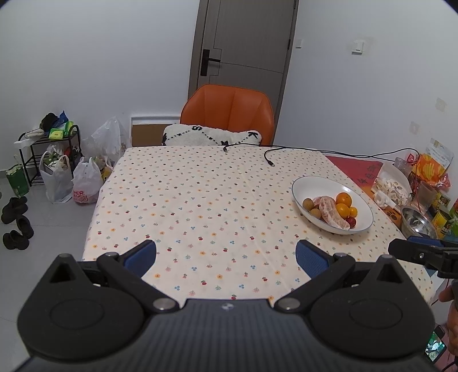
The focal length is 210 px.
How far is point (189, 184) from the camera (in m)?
0.485
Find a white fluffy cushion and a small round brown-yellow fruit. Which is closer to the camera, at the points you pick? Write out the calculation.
White fluffy cushion: pixel (179, 134), depth: about 97.6 cm
Small round brown-yellow fruit: pixel (307, 204), depth: about 43.4 cm
Compare the depths: 43.4 < 97.6
Closer to the camera: small round brown-yellow fruit
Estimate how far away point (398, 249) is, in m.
0.147
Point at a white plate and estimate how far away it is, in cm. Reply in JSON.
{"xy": [309, 186], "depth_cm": 50.3}
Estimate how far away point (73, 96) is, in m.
1.354
